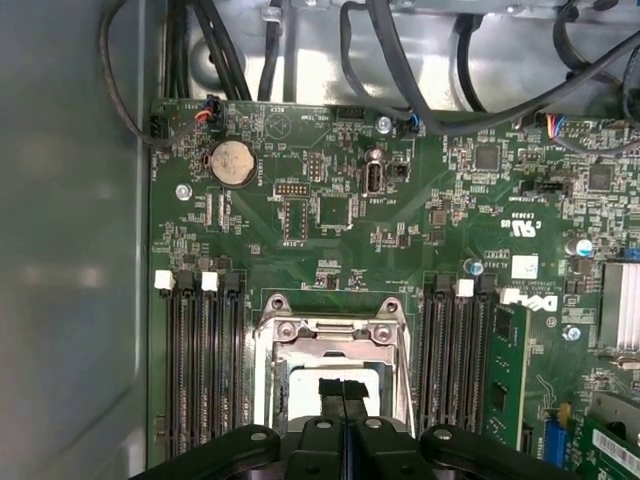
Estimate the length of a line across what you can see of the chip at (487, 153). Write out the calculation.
Real size ≈ 1.2 cm
Opposite edges: (487, 145), (487, 170)
Apparent size = 170 - 145 = 25 px
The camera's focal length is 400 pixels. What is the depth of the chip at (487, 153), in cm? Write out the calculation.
Distance = focal length * real size / apparent size = 400 * 1.2 / 25 = 19.2 cm
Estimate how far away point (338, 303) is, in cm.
19.7
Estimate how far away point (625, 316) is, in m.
0.191
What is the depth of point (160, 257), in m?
0.192
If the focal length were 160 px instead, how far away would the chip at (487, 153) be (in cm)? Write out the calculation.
Distance = focal length * real size / apparent size = 160 * 1.2 / 25 = 7.7 cm
